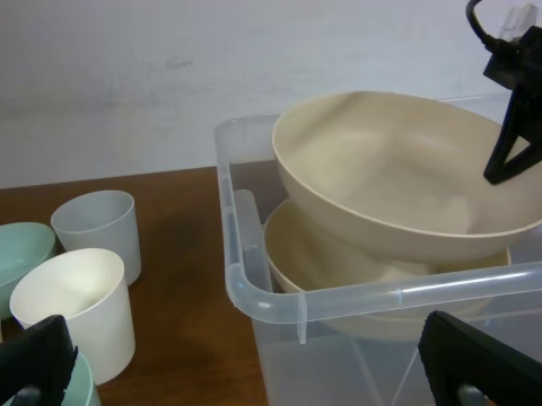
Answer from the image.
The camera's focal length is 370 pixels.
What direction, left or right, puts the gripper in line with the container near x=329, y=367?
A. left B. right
B.
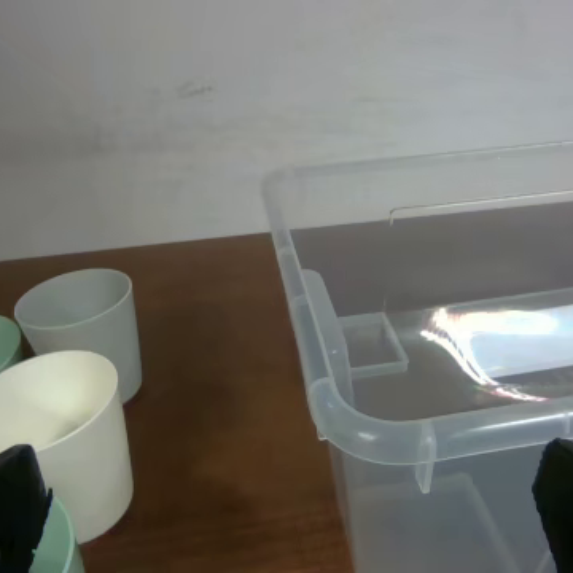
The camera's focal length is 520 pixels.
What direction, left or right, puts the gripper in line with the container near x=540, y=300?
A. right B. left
A.
